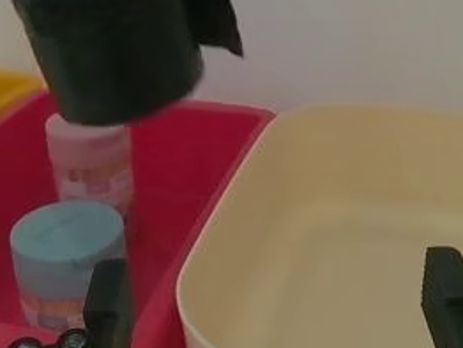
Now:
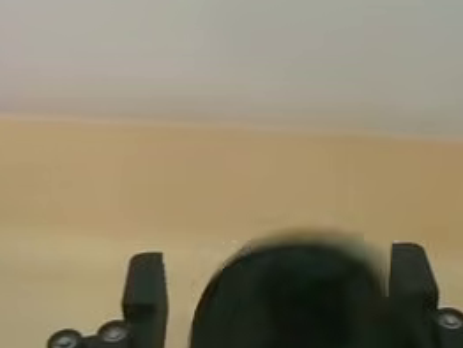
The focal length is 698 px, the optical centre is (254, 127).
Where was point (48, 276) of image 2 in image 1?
[421, 239]
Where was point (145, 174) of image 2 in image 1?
out of view
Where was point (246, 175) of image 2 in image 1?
out of view
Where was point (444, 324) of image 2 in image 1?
on the gripper
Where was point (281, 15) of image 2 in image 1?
out of view
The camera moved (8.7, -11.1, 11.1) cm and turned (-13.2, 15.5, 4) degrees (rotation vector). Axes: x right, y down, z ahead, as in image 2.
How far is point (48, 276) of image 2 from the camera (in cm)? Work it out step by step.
Same point in image 1: (421, 239)
Lens distortion: small
Corrected for the turn = (421, 239) rotated by (13.2, -15.5, -4) degrees = (229, 71)
Disparity in y = 71 − 276 = -205 px
Pixels from centre = 71 − 127 = -56 px
Depth = (focal length × move down − pixels from centre × move ahead) / disparity = (698 × (-11.1) − (-56) × 11.1) / (-205) = (-7747.8 − (-621.6)) / (-205) = -7126.2 / (-205) = 34.8 cm
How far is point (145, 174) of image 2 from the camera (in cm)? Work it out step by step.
Same point in image 1: out of view, so can't triangulate
Estimated depth ≈ 34.2 cm
